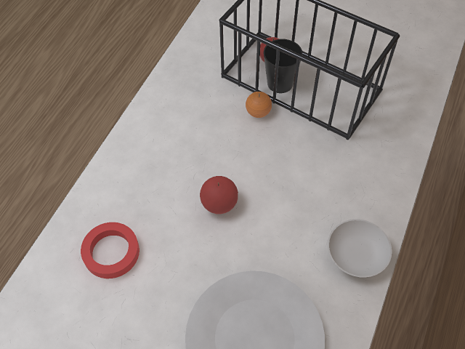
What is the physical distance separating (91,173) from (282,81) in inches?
18.84

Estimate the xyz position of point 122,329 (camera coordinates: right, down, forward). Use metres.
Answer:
(-0.205, 0.289, 1.066)

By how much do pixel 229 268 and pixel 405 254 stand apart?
110.1cm

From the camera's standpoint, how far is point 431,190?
217.4 cm

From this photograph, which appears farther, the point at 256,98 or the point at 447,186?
the point at 447,186

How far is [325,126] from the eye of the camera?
130.3 centimetres

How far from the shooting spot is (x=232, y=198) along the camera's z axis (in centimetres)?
115.1

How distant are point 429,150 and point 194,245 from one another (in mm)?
567

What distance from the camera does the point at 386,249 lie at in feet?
3.696

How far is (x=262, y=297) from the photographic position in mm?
1092

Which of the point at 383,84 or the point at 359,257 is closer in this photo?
the point at 359,257

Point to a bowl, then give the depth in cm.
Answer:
[360, 248], 114.7 cm

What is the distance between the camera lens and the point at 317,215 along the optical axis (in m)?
1.192

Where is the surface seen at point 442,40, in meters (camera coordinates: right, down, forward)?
(0.534, -0.342, 1.461)

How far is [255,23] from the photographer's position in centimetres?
149.9

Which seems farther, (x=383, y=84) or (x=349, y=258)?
(x=383, y=84)

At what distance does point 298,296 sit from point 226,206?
0.742 ft

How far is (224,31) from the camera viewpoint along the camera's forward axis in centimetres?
148.4
